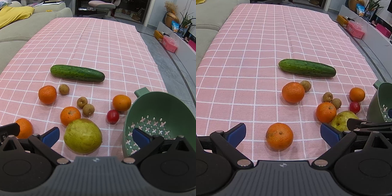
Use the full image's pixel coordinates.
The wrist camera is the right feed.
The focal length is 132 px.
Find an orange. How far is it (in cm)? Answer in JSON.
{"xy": [279, 136], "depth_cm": 20.1}
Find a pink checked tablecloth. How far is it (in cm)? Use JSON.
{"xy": [250, 50], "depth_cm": 38.3}
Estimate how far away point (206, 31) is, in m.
0.47
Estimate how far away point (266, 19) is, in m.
0.55
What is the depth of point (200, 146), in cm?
6.7
